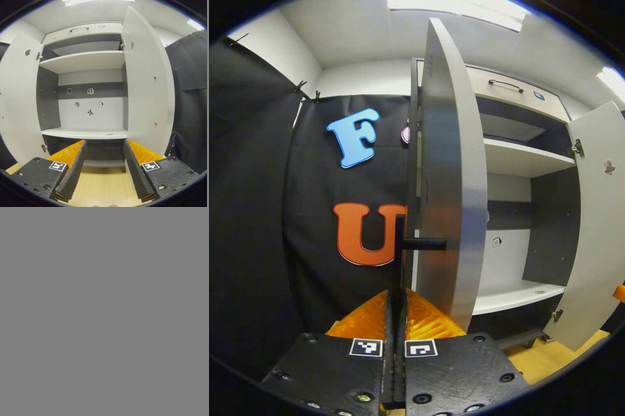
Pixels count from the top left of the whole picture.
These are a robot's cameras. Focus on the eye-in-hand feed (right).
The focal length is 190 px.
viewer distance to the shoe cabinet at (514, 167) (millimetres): 540
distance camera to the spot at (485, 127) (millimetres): 570
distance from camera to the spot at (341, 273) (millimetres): 737
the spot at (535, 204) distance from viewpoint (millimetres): 645
